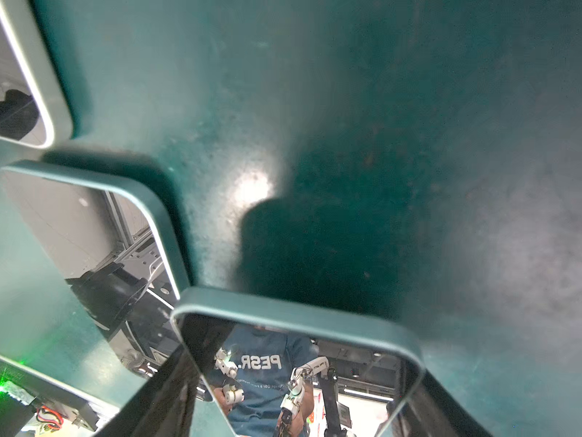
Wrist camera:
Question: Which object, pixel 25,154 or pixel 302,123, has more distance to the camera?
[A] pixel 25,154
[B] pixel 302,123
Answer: A

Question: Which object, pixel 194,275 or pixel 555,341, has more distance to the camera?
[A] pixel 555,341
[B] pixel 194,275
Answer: B

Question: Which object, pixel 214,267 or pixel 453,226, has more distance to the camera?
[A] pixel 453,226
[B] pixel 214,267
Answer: B

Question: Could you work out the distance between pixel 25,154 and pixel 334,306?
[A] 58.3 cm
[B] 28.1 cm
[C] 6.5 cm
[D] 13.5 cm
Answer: D

